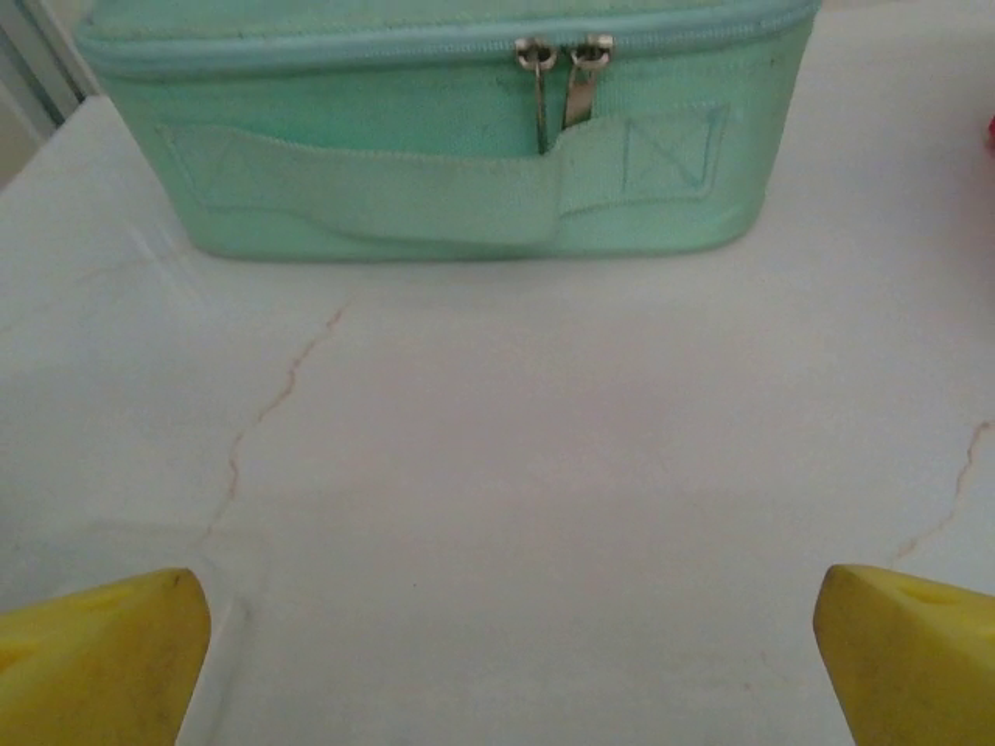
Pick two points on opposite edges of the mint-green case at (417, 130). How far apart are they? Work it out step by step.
Actual span ≈ 23.2 cm
Endpoints: (131, 130), (782, 130)
Span in the image = 782 - 131 = 651 px
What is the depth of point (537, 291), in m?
0.23
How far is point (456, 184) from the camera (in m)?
0.21
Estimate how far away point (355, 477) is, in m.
0.18
